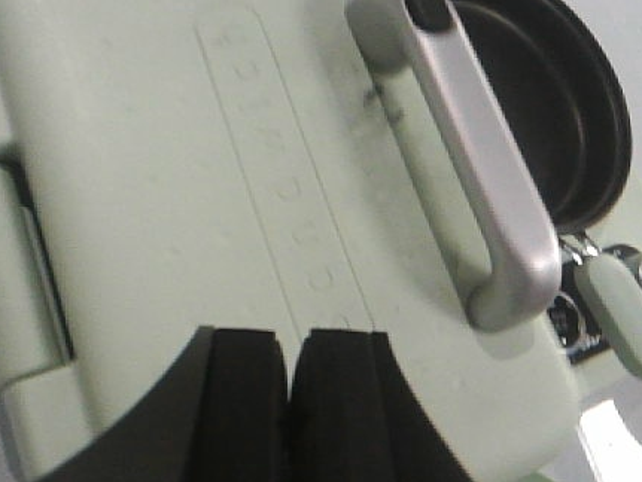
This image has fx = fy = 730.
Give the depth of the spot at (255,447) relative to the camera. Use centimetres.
~8.7 cm
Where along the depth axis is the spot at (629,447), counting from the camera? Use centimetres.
~46.5 cm
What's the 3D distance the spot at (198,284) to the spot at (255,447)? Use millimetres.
~160 mm
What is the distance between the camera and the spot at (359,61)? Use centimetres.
~27.9 cm
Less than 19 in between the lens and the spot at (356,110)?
yes
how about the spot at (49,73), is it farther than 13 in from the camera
no
